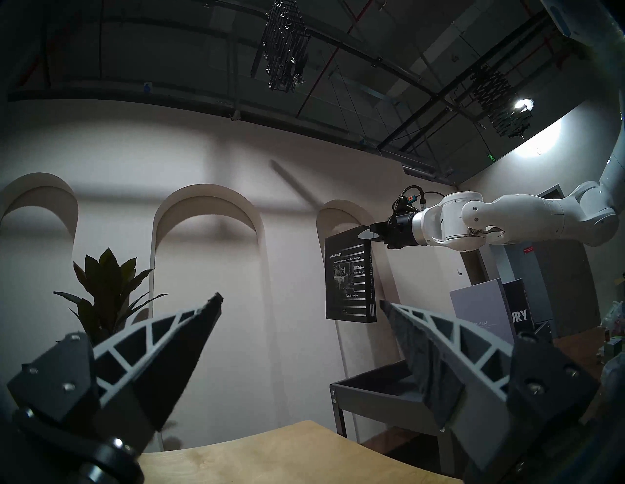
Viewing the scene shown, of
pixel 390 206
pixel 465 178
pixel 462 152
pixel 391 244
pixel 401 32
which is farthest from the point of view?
pixel 462 152

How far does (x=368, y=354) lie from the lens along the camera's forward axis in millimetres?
2082

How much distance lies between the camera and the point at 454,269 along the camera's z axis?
10.675 ft

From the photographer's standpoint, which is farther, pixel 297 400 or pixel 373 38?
pixel 373 38

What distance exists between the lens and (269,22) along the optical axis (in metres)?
1.208

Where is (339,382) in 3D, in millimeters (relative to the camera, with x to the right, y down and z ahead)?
(89, 386, 613)

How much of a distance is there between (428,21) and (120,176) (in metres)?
4.690

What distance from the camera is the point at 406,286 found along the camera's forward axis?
7.693 feet

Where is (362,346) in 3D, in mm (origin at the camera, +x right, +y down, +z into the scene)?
(509, 966, 2086)

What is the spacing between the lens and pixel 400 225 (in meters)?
0.508

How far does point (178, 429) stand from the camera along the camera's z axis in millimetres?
1266

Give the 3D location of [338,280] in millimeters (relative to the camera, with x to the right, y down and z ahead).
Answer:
(92, 116, 675)

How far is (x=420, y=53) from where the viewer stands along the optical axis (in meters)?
3.409

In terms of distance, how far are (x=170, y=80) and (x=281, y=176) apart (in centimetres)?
278.9

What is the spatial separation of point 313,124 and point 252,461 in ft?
9.650

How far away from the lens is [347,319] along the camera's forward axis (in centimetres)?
62.2

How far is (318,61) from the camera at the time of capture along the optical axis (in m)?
3.511

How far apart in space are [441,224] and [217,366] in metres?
1.648

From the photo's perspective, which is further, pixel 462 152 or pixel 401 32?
pixel 462 152

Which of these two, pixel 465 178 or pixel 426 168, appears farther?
pixel 465 178

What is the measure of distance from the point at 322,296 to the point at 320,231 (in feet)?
2.411

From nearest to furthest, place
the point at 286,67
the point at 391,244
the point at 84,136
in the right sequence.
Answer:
the point at 391,244, the point at 286,67, the point at 84,136

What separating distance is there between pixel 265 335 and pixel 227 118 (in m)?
1.980
